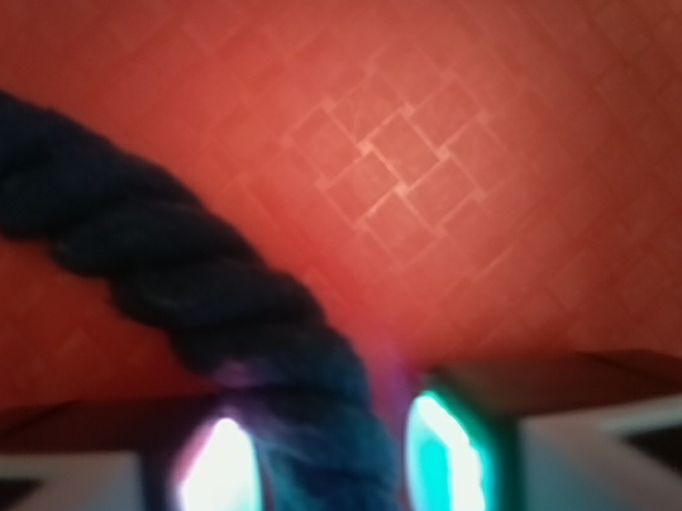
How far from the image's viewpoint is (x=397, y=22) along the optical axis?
0.238ft

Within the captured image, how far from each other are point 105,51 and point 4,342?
0.05m

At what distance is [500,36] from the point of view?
74mm

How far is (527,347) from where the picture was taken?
75 millimetres

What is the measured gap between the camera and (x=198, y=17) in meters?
0.07

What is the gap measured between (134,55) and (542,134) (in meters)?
0.07

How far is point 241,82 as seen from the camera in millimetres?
71

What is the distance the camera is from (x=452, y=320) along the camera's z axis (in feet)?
0.24

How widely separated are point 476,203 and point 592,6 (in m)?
0.04

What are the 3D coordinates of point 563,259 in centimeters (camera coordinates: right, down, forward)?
(4.1, 0.1, 7.6)

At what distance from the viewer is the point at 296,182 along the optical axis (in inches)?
2.83

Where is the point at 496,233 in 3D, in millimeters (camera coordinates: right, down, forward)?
(28, -4, 75)

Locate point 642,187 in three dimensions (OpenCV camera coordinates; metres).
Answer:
(0.056, -0.013, 0.077)

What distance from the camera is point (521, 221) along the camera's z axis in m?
0.07

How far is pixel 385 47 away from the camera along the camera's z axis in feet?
0.24

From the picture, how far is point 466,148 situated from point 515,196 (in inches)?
0.49

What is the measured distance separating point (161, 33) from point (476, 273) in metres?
0.07

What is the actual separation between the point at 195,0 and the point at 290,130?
28 millimetres
